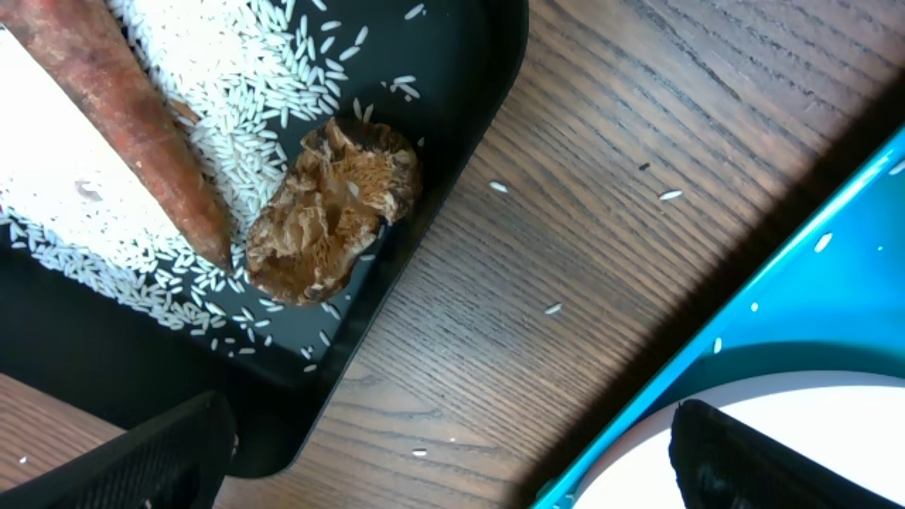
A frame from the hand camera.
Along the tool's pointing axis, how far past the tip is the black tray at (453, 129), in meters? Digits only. 0.079
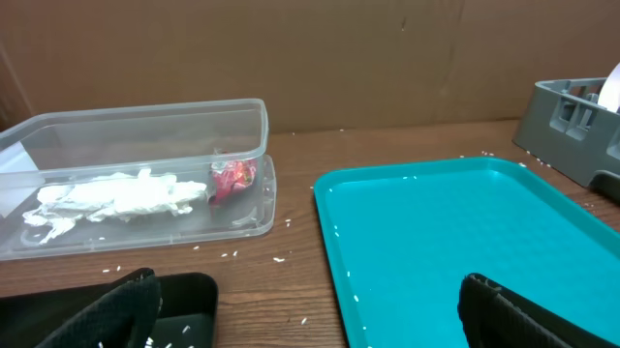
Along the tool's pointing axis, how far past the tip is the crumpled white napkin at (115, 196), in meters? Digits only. 0.221
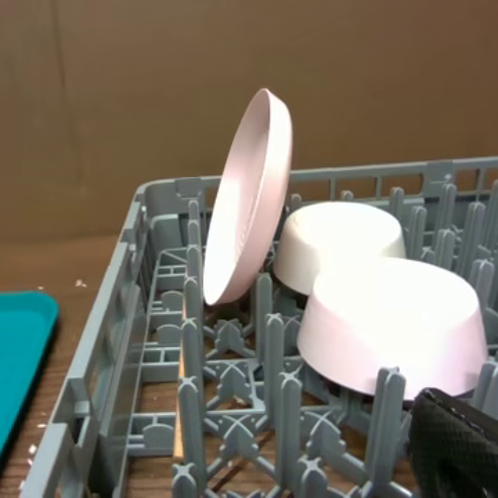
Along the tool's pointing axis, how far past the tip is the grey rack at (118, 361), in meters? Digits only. 0.166
